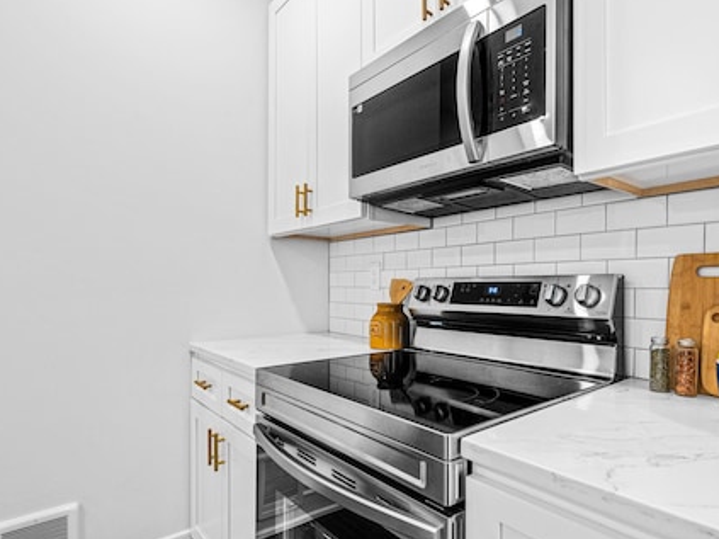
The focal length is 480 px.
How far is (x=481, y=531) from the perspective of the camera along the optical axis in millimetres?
772

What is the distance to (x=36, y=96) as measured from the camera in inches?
75.5

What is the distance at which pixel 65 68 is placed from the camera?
6.47 ft

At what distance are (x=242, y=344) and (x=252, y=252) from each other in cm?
46

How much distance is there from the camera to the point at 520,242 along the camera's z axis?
1548 mm

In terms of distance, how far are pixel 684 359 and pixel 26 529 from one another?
217 cm

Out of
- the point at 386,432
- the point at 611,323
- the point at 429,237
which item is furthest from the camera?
the point at 429,237

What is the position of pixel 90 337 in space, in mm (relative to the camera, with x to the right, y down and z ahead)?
(-1003, 263, 1985)

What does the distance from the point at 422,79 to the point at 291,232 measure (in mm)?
1017

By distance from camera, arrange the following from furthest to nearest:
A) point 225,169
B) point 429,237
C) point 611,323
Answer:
point 225,169 > point 429,237 > point 611,323

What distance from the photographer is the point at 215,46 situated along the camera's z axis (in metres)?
2.29

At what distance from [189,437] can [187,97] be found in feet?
4.80

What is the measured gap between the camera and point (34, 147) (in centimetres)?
191

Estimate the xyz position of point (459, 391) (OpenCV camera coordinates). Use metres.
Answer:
(0.26, 0.31, 1.18)

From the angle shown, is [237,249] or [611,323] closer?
[611,323]

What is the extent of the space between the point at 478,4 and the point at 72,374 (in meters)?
1.88

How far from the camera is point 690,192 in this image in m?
1.12

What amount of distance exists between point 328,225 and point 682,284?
1276 mm

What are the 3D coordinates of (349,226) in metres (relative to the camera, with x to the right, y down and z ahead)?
(-0.03, -0.18, 2.10)

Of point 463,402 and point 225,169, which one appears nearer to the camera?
point 463,402

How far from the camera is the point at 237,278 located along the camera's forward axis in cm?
231

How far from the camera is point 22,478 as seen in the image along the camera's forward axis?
1.84 m

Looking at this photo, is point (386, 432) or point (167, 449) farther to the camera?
point (167, 449)
